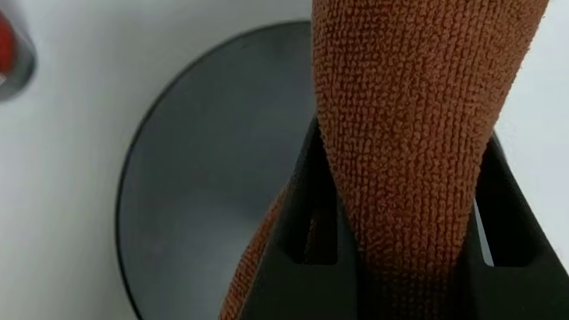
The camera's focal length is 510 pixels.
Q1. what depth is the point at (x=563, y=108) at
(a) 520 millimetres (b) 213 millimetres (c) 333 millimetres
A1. (c)

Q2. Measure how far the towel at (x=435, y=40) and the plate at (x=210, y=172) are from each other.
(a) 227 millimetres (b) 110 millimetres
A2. (a)

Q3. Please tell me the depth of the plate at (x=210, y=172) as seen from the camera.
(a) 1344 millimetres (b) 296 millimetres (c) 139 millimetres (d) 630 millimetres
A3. (b)

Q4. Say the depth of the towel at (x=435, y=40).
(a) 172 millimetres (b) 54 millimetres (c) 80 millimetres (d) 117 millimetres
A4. (c)

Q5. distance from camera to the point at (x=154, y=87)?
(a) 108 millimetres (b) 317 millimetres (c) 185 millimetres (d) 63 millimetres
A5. (b)

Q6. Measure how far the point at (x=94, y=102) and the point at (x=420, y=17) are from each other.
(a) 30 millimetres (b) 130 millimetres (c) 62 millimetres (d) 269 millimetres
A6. (d)

